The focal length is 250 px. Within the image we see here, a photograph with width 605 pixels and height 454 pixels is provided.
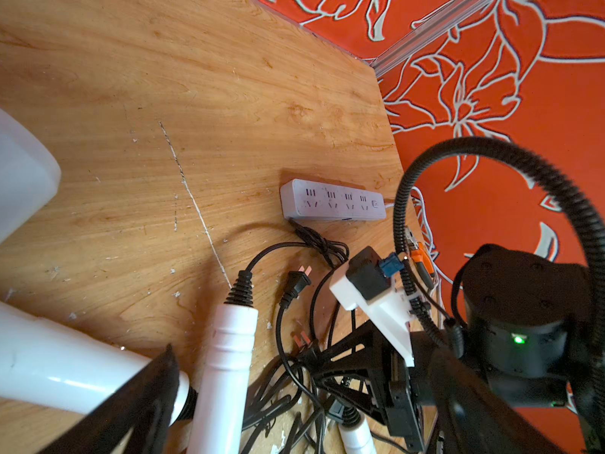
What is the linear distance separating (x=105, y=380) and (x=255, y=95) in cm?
30.2

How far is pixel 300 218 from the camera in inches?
12.37

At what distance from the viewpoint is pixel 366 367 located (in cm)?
23.9

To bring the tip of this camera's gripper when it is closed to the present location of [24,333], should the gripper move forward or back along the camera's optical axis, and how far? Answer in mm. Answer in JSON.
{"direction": "forward", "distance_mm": 27}

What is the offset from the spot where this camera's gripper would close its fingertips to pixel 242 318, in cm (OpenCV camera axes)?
(-4.5, 1.6, 9.6)

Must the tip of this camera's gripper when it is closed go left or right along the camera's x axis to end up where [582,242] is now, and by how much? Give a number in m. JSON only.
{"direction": "right", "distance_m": 0.132}

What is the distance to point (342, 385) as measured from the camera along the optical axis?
0.287 meters

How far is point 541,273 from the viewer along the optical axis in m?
0.178

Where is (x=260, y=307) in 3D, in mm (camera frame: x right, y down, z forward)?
(-44, 78, 268)

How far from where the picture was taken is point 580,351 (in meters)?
0.160

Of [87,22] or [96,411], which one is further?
[87,22]

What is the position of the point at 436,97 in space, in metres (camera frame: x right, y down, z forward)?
(0.341, -0.309, 0.636)

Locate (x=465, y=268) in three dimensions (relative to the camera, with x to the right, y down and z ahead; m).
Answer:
(0.128, 0.030, 0.200)

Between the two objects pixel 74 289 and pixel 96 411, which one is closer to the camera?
pixel 96 411

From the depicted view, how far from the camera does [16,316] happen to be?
125mm

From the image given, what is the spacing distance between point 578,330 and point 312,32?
530 millimetres

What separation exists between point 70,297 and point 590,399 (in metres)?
0.332

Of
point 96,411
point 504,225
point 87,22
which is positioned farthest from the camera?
point 504,225

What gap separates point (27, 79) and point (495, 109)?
75.7 centimetres

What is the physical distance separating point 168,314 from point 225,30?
312 mm

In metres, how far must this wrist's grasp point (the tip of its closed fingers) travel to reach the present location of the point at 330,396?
0.240

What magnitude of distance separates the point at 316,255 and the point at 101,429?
29.2 cm

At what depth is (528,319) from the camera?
0.163 meters

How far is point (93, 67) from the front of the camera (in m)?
0.201

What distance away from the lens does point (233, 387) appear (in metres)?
0.180

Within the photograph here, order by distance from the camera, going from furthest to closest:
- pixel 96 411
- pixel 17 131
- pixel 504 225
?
1. pixel 504 225
2. pixel 17 131
3. pixel 96 411
